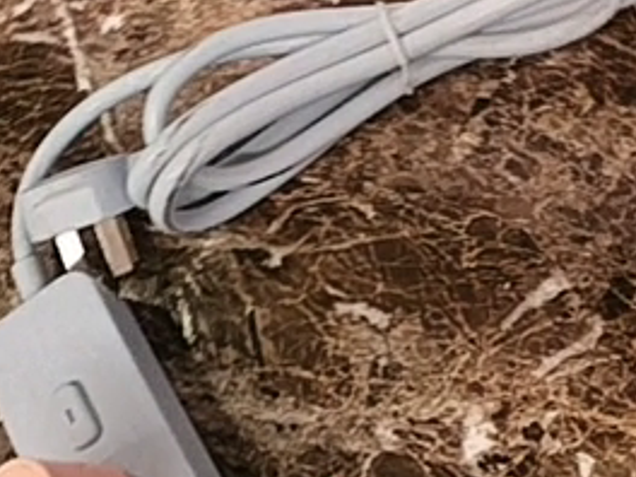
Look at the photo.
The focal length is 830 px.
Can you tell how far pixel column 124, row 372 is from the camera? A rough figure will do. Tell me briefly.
I'd say 212 mm.
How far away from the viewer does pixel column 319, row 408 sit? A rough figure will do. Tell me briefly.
The camera is 226 mm from pixel column 319, row 408.
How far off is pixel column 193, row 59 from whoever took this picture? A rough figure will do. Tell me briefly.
That's 218 mm.
